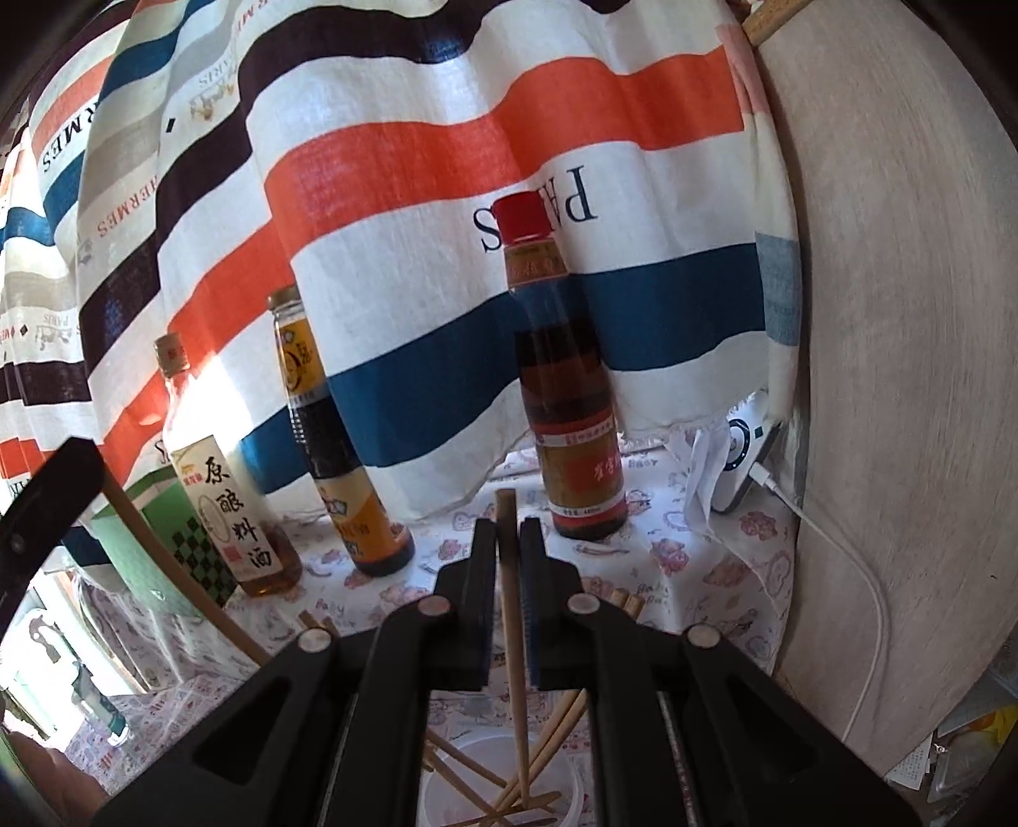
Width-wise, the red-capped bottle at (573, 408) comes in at 0.06 metres.
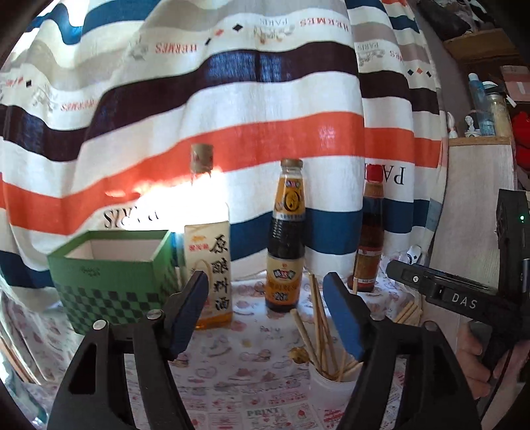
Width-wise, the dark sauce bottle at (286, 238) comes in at 0.05 metres.
